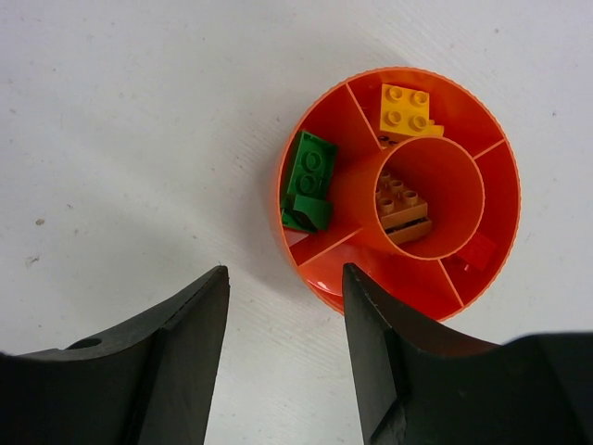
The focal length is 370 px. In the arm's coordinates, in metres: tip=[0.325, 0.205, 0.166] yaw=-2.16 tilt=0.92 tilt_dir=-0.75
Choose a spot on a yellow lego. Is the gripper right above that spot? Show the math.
Yellow lego: pixel (404, 120)
Where the gripper would land: (257, 254)
Offset right in the image ≈ 0.082 m
Offset up in the image ≈ 0.082 m
Image right, in the arm's axes = (cos(yaw), sin(yaw)) = (cos(-2.16), sin(-2.16)) = (-0.556, -0.831)
Image up, in the arm's axes = (-sin(yaw), cos(yaw)) = (0.831, -0.556)
Move = offset right × image right + offset up × image up = 0.082 × (-0.556, -0.831) + 0.082 × (0.831, -0.556) = (0.023, -0.114) m
Target = tip + move = (0.325, 0.205) + (0.023, -0.114) = (0.348, 0.091) m
Length of the move = √(0.023² + (-0.114)²) = 0.116 m
Lined up (within 0.02 m)? 0.116 ≥ 0.02, so no
